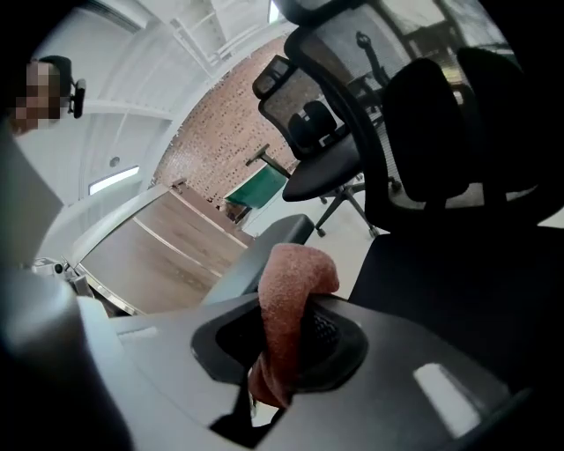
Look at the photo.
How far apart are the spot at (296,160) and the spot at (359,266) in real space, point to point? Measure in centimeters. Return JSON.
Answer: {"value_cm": 270.4}
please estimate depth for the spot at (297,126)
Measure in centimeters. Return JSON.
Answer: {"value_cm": 79.8}
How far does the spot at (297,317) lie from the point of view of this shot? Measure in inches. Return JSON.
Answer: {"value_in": 3.0}
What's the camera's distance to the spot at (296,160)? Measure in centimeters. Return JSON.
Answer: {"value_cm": 275.9}
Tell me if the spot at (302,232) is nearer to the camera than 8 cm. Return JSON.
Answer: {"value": false}
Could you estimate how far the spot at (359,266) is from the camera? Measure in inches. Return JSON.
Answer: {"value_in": 25.3}
